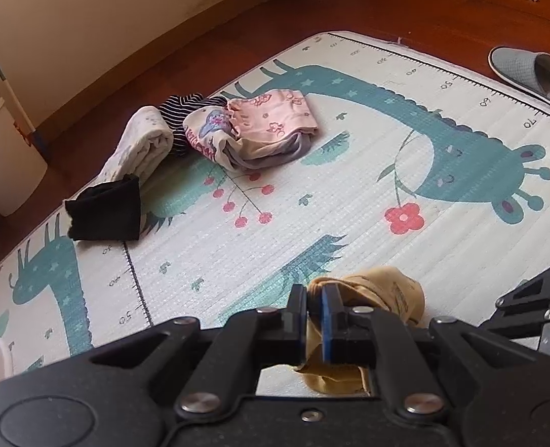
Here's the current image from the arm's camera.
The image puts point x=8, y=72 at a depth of 115 cm.
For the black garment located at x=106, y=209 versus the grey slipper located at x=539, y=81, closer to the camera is the grey slipper.
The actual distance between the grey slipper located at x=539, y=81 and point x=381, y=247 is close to 47 cm.
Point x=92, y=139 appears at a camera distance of 122 cm.
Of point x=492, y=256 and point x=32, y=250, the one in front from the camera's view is point x=492, y=256.
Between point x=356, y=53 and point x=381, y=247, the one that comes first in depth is point x=381, y=247.
